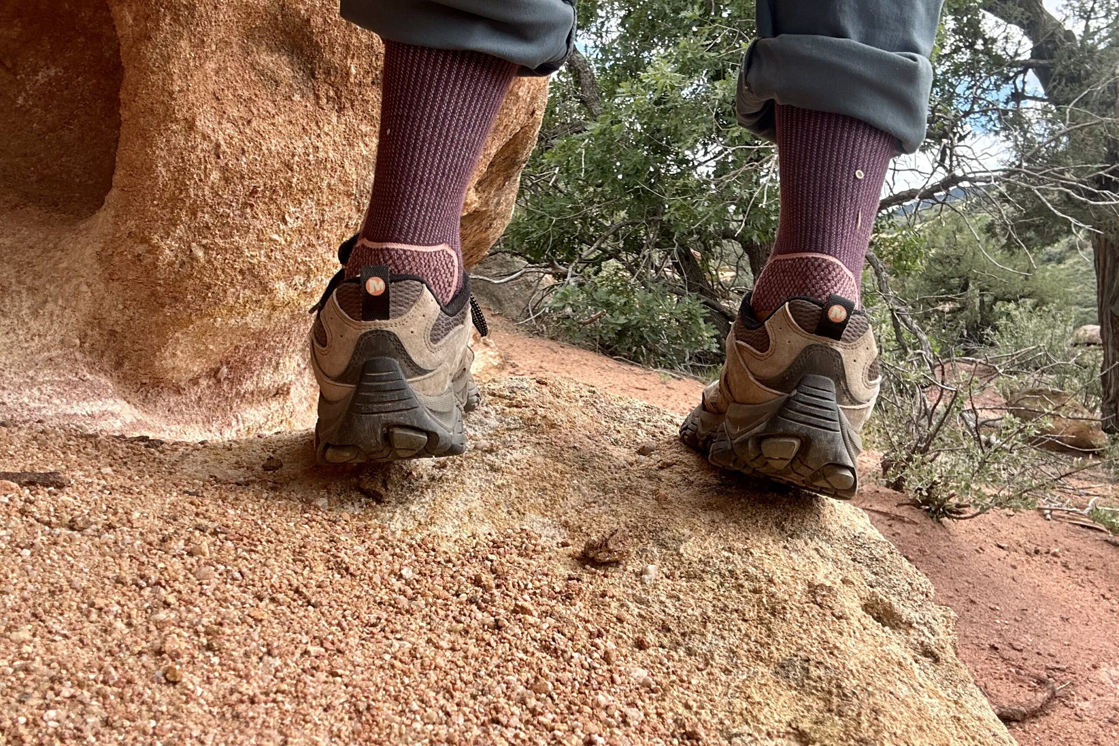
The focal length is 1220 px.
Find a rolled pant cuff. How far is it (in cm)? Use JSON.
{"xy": [836, 85], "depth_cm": 82.9}
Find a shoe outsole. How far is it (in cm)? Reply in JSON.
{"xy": [786, 440], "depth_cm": 82.0}
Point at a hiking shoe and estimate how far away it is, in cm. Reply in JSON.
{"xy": [390, 366], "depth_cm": 80.2}
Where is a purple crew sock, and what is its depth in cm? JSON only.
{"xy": [429, 160], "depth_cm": 83.0}
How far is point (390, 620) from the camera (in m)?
0.704
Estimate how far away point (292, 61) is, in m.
1.101
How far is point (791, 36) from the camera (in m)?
0.836
